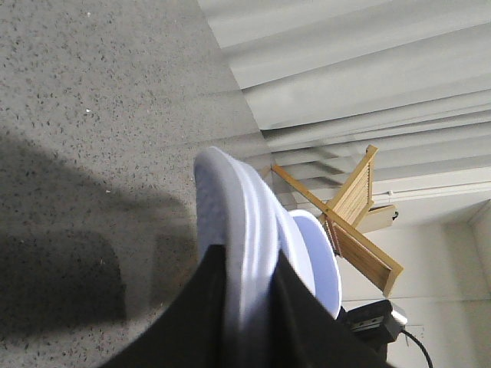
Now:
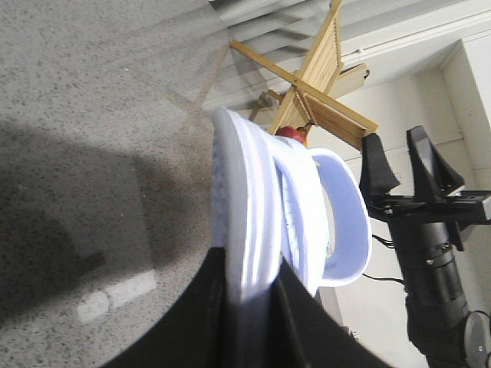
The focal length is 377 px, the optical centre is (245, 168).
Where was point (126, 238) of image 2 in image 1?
hidden
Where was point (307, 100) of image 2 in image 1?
[335, 230]
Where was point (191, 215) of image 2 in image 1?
hidden
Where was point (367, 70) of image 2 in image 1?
[396, 212]
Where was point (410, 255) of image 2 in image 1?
out of view
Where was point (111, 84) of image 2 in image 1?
[175, 188]
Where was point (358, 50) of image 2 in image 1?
[389, 192]
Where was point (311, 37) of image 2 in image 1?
[345, 173]
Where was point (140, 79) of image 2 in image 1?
hidden
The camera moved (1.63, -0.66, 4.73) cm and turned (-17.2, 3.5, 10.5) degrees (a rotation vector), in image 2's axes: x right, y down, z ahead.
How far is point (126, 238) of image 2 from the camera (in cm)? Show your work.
Same point in image 1: hidden, so can't triangulate
Depth by eye ~ 31.5 cm
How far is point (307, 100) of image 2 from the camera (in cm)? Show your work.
Same point in image 1: (335, 230)
Lens distortion: small
Without the rotation = (335, 230) rotated by (17.2, -3.5, -10.5) degrees = (310, 101)
Parallax in x = 310 - 307 = 3 px, too small to triangulate
Depth by eye ~ 93.6 cm
